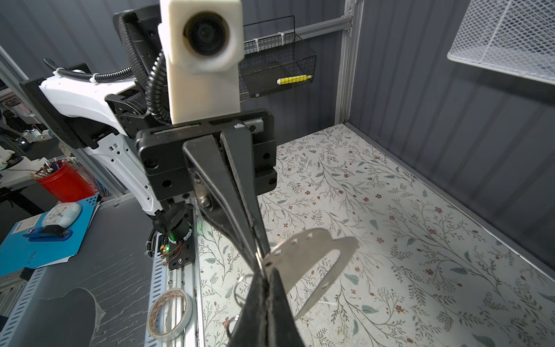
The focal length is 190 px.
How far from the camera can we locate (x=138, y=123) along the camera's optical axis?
0.223 m

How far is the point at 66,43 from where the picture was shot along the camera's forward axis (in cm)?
51.3

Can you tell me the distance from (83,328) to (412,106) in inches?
41.41

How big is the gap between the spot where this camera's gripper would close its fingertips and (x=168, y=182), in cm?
10.0

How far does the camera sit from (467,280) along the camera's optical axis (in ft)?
1.356

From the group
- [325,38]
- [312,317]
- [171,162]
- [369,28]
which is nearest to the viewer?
[171,162]

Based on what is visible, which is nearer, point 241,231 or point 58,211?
point 241,231

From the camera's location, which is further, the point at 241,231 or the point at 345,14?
the point at 345,14

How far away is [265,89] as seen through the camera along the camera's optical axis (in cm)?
60.0

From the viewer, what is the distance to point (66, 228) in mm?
687

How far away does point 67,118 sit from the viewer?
1.136ft

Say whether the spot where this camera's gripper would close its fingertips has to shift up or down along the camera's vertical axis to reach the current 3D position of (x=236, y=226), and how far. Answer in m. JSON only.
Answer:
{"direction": "up", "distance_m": 0.024}

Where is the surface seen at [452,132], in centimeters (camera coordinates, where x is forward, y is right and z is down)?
(52.5, 49.6, -9.6)

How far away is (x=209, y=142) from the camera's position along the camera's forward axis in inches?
4.84

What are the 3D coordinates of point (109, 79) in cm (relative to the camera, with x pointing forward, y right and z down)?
(27.7, -22.6, -12.1)

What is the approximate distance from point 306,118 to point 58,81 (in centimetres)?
79.0

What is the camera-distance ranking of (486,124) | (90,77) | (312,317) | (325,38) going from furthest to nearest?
1. (325,38)
2. (486,124)
3. (312,317)
4. (90,77)

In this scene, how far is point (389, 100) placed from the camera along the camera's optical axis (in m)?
0.684

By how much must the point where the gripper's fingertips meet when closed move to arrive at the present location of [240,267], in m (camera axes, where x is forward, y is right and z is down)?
(0.412, -0.076, 0.186)

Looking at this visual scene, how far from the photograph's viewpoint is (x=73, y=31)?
505mm

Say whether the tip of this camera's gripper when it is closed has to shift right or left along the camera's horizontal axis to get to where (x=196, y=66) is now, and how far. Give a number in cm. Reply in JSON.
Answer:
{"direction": "left", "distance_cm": 4.1}

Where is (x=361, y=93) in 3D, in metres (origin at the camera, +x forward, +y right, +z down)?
(0.802, 0.381, -0.298)

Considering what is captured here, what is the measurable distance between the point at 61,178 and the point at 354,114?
3.902 ft

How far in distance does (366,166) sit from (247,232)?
0.692 metres

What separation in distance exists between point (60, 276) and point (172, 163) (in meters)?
0.758

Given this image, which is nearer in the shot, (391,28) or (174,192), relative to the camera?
(174,192)

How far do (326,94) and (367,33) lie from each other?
246mm
